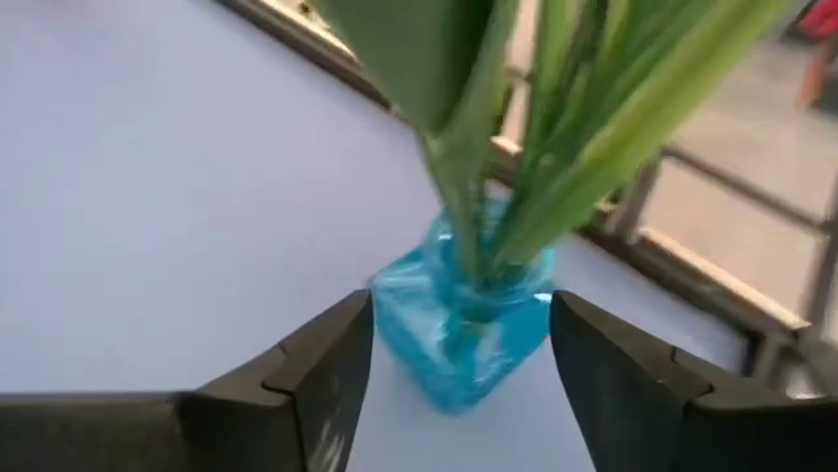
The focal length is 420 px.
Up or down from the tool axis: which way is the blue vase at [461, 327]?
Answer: Down
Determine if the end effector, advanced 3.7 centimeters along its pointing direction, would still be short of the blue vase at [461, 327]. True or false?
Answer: True
